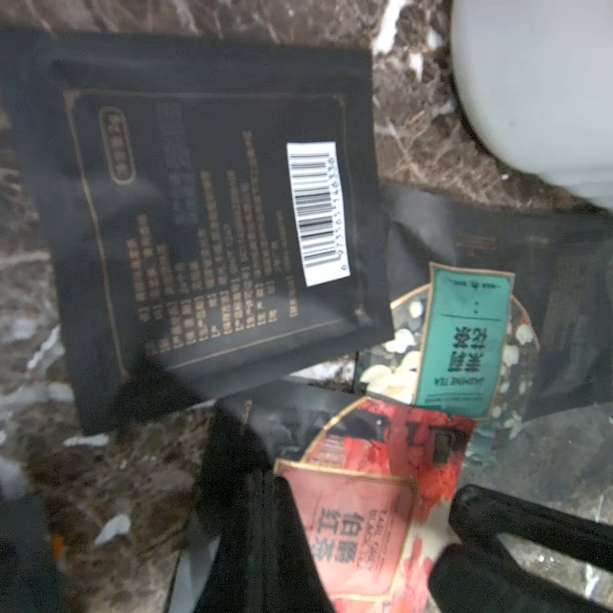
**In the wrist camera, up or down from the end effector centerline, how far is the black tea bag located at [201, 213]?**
up: 2.7 inches

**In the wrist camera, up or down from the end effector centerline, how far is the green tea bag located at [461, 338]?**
up: 1.0 inches

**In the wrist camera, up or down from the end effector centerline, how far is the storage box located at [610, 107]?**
up: 3.5 inches

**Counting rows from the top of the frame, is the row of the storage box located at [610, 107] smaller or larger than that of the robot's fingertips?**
smaller

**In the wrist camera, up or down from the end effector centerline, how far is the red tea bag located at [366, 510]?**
down: 0.4 inches

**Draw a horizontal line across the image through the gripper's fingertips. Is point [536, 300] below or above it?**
above

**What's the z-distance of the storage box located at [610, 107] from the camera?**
3.1 inches

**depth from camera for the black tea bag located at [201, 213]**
3.2 inches

